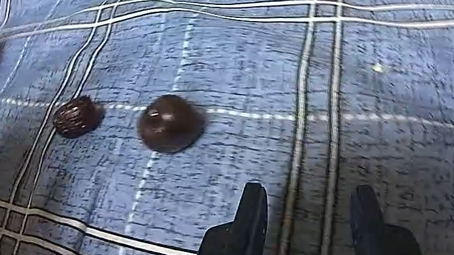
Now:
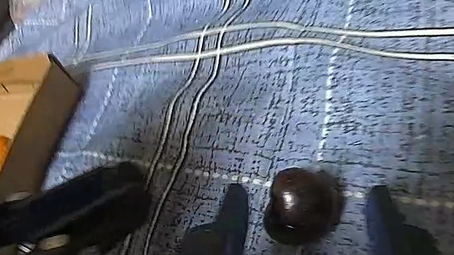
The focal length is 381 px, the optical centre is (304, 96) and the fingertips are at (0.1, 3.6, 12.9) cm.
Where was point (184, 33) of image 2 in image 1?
[86, 8]
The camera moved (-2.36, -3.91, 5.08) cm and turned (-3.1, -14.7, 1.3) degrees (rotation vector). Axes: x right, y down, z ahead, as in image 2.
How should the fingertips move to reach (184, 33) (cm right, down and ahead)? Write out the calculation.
Match in image 1: (86, 8)
Lens distortion: too large to triangulate
Depth: about 23.6 cm
Right of the camera: about -7.8 cm
Down from the camera: about -4.0 cm
From the fingertips = (right, down, depth) - fingertips = (-7.8, -4.0, 23.6) - (0.1, 3.6, 12.9) = (-7.9, -7.6, 10.7) cm
Between the fingers? no
